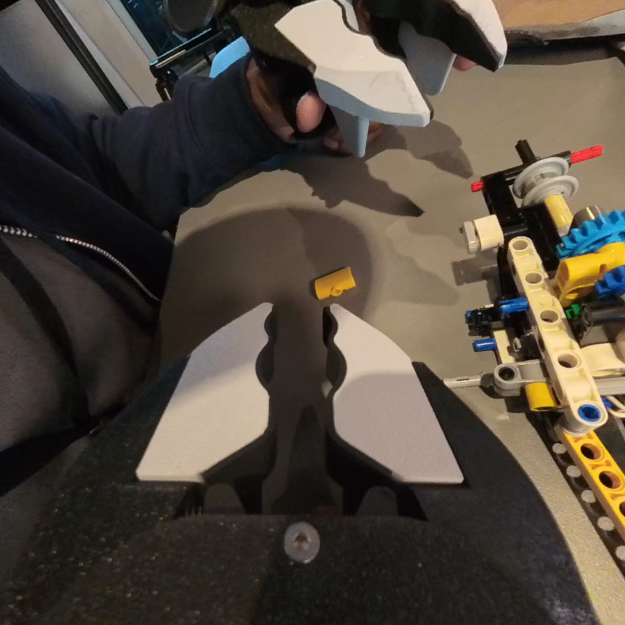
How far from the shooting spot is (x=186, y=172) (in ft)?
0.99

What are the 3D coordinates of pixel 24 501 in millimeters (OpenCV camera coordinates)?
(-151, 99, 150)

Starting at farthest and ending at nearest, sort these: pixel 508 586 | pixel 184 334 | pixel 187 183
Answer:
pixel 187 183, pixel 184 334, pixel 508 586

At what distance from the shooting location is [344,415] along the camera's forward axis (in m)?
0.08

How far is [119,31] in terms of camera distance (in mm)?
2940

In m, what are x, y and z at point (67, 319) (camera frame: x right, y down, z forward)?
(-0.159, 0.005, 0.194)

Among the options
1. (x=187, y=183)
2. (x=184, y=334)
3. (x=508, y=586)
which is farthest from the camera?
(x=187, y=183)

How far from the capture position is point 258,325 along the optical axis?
0.11 meters

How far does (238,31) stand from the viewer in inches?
6.81

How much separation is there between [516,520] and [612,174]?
18.9 cm

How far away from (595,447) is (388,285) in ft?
0.37

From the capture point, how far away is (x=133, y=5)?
3.21m

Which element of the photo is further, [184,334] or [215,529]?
[184,334]

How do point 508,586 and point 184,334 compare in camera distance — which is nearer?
point 508,586

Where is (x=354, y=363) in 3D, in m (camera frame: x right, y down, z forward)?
(0.013, 0.016, 0.094)

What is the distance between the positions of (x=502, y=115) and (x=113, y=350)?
311mm

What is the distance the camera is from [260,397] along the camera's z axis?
3.12 inches

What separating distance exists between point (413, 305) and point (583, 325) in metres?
0.08

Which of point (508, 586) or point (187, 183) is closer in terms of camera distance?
point (508, 586)

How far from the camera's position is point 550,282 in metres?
0.11

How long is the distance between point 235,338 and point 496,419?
113 millimetres

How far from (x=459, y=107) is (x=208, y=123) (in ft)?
0.66

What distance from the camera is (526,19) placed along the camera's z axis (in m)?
0.25
